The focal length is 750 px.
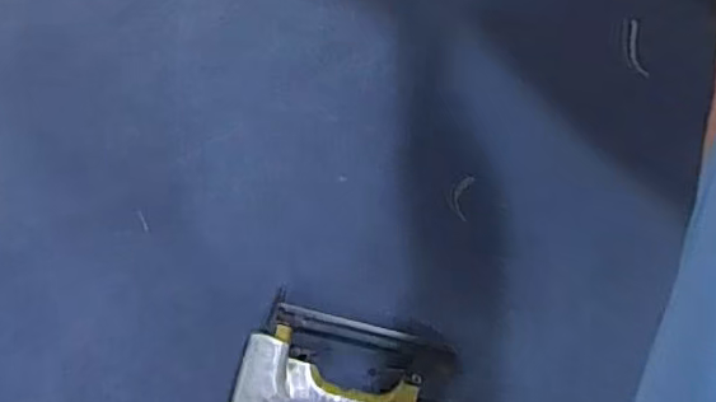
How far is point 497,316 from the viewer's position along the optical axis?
2.456 ft

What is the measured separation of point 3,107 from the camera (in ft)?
2.55

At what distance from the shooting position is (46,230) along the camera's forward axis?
756 mm

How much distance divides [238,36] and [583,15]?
367mm

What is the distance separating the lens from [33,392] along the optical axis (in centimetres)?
73.1

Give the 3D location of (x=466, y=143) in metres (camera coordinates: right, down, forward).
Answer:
(0.108, -0.058, 0.766)

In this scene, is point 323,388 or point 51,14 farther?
point 51,14

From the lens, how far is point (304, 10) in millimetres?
783

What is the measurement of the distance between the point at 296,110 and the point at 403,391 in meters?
0.29

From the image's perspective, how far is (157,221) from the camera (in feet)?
2.48

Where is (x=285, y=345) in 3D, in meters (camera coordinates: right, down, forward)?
(-0.068, 0.135, 0.699)

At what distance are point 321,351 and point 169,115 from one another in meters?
0.29

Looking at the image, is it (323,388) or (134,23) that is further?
(134,23)

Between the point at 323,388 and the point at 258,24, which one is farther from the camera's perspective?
the point at 258,24

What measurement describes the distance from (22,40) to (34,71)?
1.70 inches

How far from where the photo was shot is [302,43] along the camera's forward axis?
772 mm

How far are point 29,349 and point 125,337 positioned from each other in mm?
97

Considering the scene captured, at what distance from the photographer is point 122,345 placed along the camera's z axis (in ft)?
2.43

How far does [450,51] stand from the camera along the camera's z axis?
784 millimetres

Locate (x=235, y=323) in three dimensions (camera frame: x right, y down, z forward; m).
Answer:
(-0.121, 0.121, 0.738)

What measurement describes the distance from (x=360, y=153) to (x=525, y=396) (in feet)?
0.92
